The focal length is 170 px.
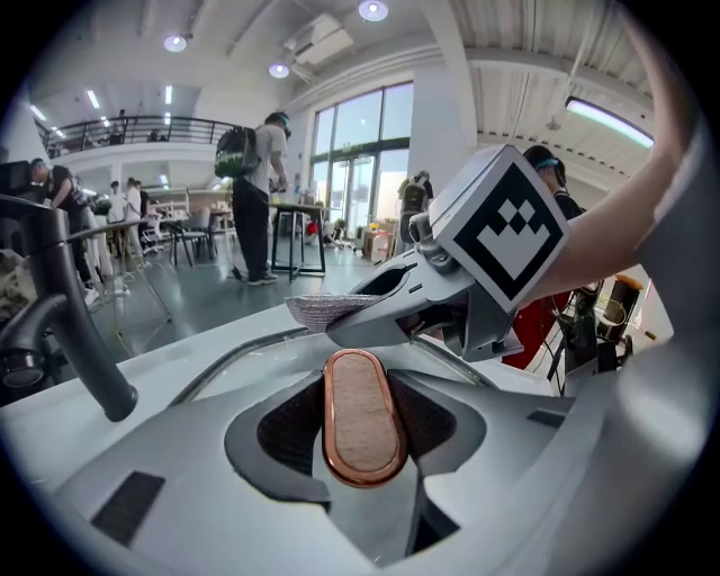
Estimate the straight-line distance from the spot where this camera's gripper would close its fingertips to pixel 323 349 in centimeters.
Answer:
10.9

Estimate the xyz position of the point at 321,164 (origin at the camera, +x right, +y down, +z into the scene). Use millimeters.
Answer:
(-1052, -3668, 4579)

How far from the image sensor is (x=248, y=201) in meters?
1.143

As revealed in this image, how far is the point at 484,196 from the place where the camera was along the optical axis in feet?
0.206

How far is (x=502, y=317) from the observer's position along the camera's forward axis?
0.256 ft

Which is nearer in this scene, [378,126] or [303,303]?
[303,303]

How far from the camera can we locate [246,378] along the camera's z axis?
0.142 meters

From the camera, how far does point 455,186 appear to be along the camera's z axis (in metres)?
0.095

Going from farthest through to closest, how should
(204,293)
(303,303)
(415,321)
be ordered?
1. (204,293)
2. (303,303)
3. (415,321)

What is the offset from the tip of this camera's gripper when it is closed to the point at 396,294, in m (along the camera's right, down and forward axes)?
(0.023, -0.045, 0.014)

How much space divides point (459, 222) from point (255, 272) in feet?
5.495

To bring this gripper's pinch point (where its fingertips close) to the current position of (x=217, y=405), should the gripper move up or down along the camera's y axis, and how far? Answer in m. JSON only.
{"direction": "down", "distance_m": 0.068}

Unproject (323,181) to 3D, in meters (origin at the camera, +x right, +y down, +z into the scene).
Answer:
(-0.971, -3.107, 4.693)

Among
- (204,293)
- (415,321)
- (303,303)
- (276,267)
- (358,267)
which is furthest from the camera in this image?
(358,267)

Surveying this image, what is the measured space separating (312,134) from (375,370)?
6.664 m

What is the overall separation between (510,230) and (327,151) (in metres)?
5.884

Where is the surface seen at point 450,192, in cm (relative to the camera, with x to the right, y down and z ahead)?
(6.3, -6.0, 9.6)

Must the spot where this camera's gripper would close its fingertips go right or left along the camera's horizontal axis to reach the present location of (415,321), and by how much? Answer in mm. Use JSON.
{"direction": "right", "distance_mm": 35}

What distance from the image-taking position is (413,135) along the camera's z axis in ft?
9.011

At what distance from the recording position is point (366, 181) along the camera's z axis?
3938mm

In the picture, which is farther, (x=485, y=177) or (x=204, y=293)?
(x=204, y=293)

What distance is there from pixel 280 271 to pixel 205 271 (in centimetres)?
95.3

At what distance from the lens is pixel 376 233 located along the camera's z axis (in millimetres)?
3052

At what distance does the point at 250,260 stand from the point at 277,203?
574 millimetres

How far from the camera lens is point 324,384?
0.084m

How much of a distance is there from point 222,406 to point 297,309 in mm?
128
